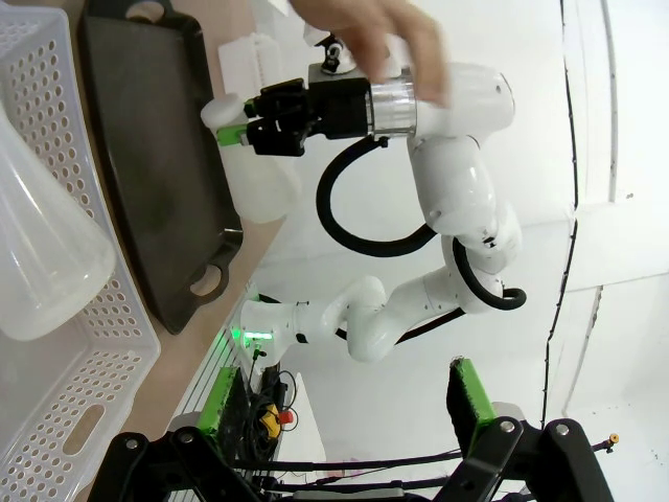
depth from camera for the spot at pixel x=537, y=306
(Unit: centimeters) 182.4 centimeters.
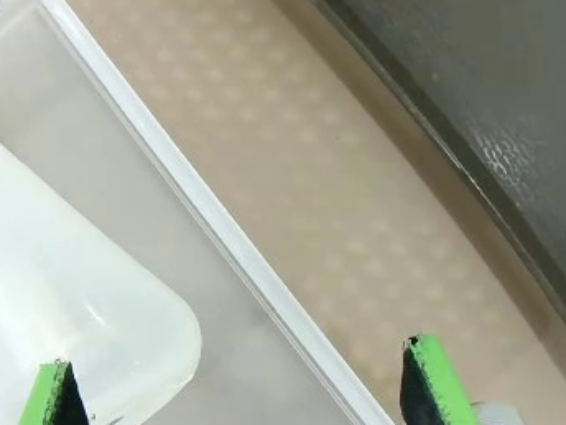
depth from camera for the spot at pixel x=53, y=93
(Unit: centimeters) 26.0 centimeters.
